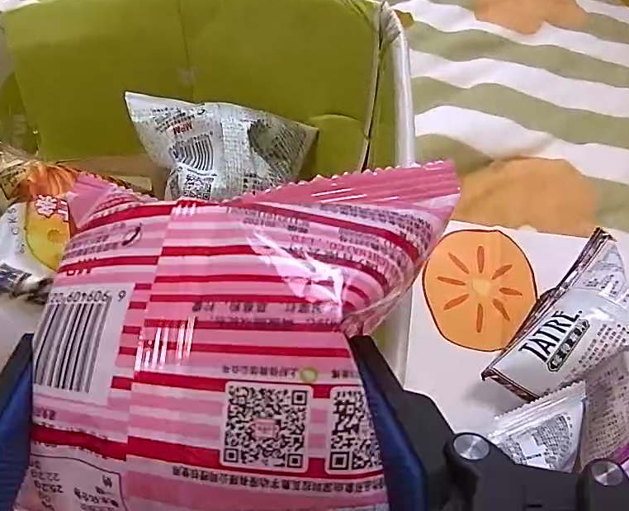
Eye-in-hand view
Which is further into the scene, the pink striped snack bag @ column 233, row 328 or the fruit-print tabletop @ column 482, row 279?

The fruit-print tabletop.

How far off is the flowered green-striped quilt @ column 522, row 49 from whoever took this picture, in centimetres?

75.4 cm.

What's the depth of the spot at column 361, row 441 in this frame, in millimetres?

90 mm.

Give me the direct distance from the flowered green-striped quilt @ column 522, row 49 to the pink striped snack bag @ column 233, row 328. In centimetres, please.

83.1 cm.

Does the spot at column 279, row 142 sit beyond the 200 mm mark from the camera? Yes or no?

Yes.

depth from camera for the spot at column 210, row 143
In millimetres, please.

268 mm.

